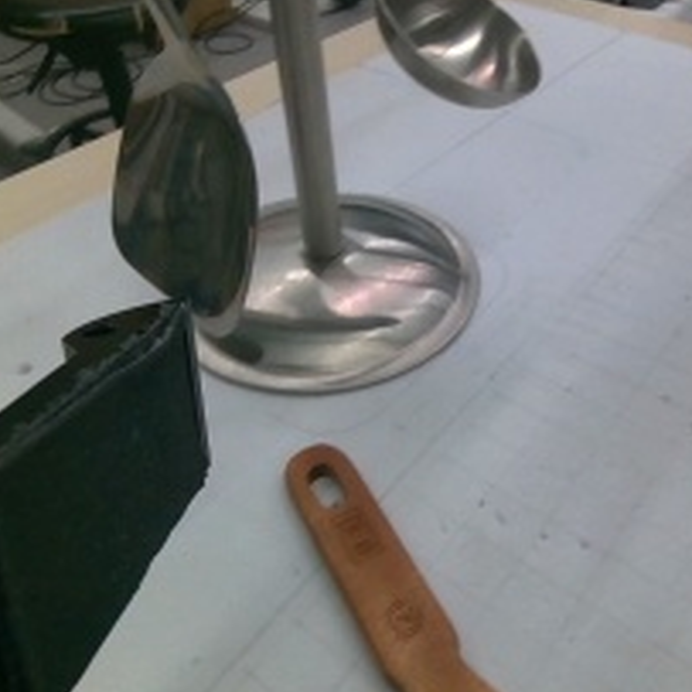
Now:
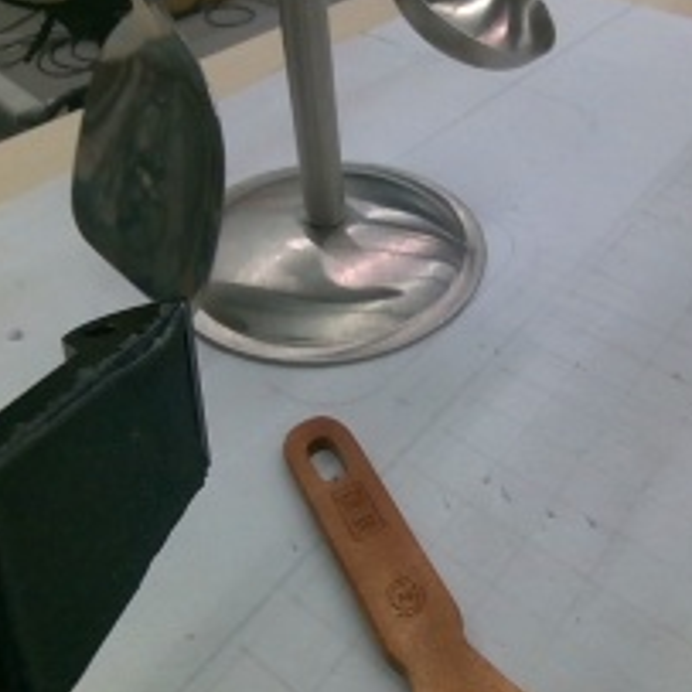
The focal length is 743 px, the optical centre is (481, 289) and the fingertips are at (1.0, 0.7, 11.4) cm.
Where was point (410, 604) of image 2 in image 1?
[408, 625]
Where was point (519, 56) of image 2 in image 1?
[506, 94]
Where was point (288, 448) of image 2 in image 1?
[289, 475]
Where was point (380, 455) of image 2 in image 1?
[377, 480]
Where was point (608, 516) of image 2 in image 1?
[600, 537]
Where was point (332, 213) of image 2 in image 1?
[330, 244]
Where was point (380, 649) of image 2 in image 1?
[379, 670]
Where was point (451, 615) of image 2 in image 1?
[448, 636]
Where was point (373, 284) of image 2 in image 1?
[370, 313]
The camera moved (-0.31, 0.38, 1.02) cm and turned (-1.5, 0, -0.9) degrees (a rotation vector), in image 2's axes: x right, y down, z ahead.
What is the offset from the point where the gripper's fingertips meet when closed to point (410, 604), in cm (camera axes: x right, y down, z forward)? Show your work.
Same point in image 1: (408, 625)
Lens distortion: small
Without the rotation = (408, 625) rotated by (1.5, 0, 0.9) degrees = (404, 601)
Shift in x = 404 - 410 = -6 px, too small to triangulate
Depth ~ 21.8 cm
Right of the camera = (x - centre x) * depth / focal length = (410 - 481) * 21.8 / 743 = -2.1 cm
Down from the camera = (y - centre y) * depth / focal length = (604 - 289) * 21.8 / 743 = 9.2 cm
Offset = (right, down, depth) - fingertips = (-2.1, 9.2, 21.8) - (1.0, 0.7, 11.4) = (-3.1, 8.5, 10.4) cm
If I closed now, would that point be between the fingertips? no
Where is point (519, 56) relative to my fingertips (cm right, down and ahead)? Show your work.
Same point in image 1: (506, 94)
Lens distortion: small, but the point shifts too little to triangulate reliably
Depth ~ 25.4 cm
Right of the camera = (x - centre x) * depth / focal length = (519 - 481) * 25.4 / 743 = 1.3 cm
Down from the camera = (y - centre y) * depth / focal length = (56 - 289) * 25.4 / 743 = -8.0 cm
Offset = (right, down, depth) - fingertips = (1.3, -8.0, 25.4) - (1.0, 0.7, 11.4) = (0.3, -8.7, 14.0) cm
If I closed now, would that point be between the fingertips? no
